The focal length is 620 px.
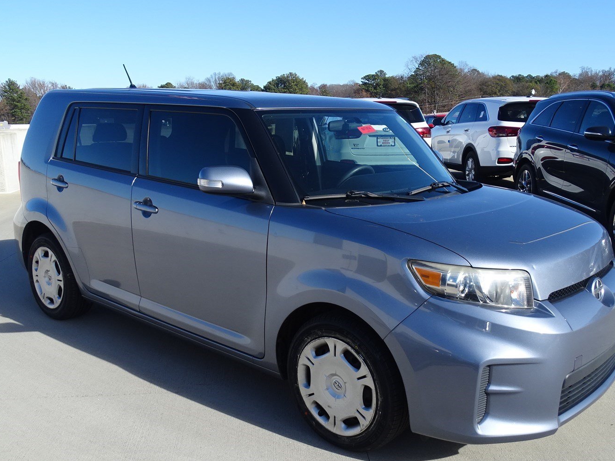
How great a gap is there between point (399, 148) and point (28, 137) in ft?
10.5

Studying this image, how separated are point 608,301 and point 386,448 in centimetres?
138

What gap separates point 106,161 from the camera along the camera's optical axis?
453 centimetres

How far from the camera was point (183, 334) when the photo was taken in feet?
13.2

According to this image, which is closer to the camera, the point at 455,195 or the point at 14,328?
the point at 455,195

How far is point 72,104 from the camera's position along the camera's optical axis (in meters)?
5.01

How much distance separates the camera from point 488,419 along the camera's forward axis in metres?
2.79

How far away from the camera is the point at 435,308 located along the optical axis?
2.77 metres

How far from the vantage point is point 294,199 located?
11.3 ft

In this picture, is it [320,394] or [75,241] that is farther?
[75,241]

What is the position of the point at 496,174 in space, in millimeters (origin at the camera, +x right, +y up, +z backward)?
(3626, 1067, -11859)

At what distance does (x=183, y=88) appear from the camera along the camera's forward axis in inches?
191

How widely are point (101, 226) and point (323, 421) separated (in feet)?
7.19

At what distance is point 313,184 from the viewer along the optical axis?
3.56 meters

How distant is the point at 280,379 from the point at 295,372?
838 millimetres

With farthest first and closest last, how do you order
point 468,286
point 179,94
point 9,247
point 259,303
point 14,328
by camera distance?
point 9,247 → point 14,328 → point 179,94 → point 259,303 → point 468,286

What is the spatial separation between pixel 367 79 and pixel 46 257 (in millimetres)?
48167

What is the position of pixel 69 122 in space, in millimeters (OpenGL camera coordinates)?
(-1896, 855, -4999)

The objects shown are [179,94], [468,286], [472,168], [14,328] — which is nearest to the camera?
[468,286]

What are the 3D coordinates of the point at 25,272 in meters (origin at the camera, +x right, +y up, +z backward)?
(-3.13, -0.47, -6.93)

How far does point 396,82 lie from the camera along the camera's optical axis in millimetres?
47964

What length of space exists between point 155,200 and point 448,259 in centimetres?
204

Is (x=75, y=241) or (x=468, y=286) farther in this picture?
(x=75, y=241)
